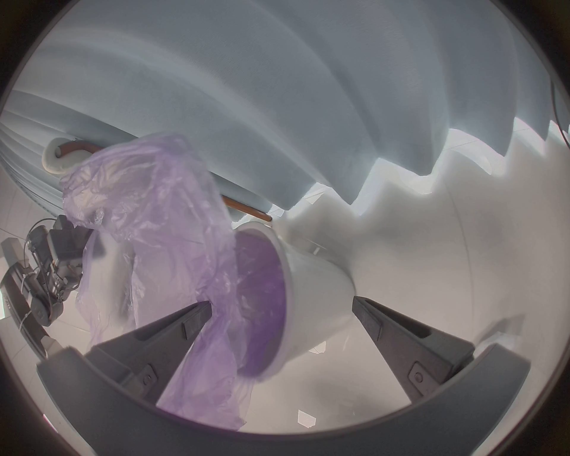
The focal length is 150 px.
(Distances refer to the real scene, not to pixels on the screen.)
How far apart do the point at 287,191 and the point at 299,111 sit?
10.64 inches

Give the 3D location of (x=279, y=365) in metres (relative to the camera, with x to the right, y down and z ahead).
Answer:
(-0.005, 0.132, 0.120)

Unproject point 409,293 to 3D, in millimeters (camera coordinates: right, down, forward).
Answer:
(238, 123, 230)

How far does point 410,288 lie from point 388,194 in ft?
0.695

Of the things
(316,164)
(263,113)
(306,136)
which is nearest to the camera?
(263,113)

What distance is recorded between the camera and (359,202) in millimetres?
367

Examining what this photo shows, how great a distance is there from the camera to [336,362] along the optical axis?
0.889ft

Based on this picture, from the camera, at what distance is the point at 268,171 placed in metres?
0.388

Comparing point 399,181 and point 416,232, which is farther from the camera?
point 399,181

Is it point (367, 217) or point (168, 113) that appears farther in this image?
point (367, 217)

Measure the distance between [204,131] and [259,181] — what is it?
0.607 feet

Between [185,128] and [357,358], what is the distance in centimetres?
59.4

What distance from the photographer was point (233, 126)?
0.284 metres

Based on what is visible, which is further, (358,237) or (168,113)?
(358,237)

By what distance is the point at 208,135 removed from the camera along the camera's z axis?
0.905ft

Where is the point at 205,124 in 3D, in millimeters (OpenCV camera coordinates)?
(-162, -213, 259)

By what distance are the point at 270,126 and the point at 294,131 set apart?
0.035 meters

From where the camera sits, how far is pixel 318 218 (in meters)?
0.446

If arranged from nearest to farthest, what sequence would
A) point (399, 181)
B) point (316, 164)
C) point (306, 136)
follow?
1. point (306, 136)
2. point (316, 164)
3. point (399, 181)

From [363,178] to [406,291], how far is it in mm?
256

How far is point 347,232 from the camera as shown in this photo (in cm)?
37.0

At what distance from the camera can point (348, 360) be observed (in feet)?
0.844

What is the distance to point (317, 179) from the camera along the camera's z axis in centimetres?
42.0
